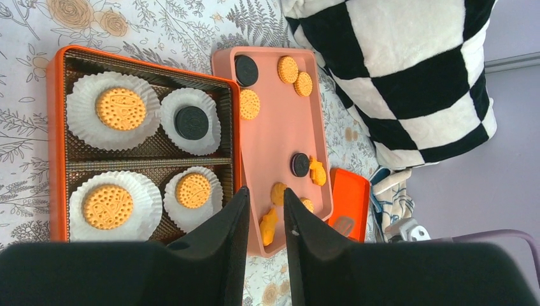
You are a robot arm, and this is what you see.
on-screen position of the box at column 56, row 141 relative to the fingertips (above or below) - above
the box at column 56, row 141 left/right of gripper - left
